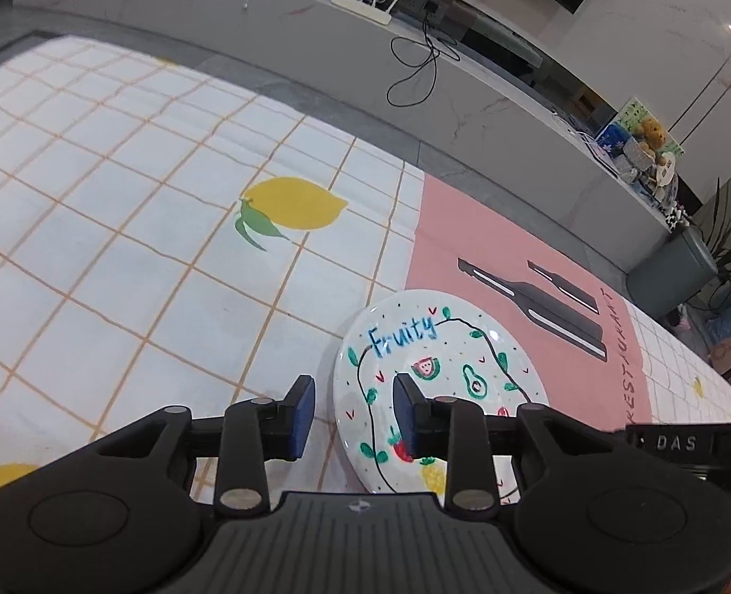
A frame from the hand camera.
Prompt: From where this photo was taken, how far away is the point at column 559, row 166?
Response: approx. 127.2 centimeters

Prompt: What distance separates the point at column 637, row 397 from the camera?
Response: approx. 31.9 centimeters

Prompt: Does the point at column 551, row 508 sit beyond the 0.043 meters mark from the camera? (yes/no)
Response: yes

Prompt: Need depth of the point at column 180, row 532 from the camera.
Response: approx. 4.8 centimeters

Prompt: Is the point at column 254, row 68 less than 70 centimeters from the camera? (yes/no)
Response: no

